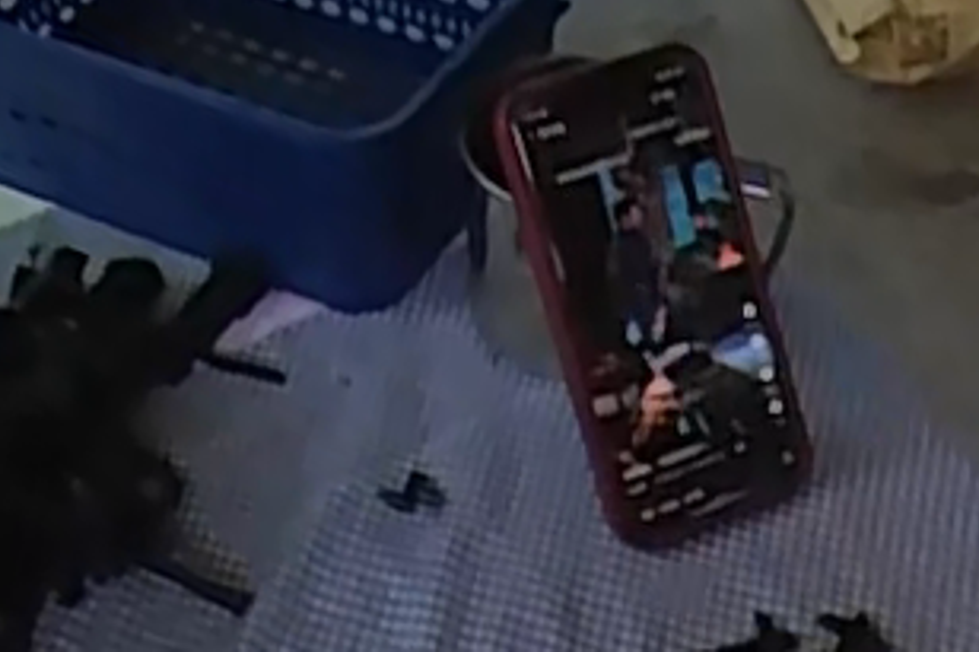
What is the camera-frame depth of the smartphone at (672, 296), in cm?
60.7
